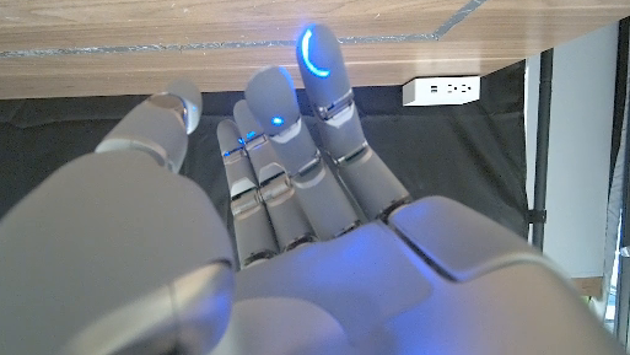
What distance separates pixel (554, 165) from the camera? Around 149.2 centimeters.
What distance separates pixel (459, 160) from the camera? Around 65.9 centimeters.
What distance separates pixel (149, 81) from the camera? Around 50.2 centimeters.
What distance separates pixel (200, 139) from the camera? Around 61.9 centimeters.
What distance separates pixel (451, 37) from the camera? Around 39.5 centimeters.
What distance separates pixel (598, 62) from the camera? Around 146.5 centimeters.
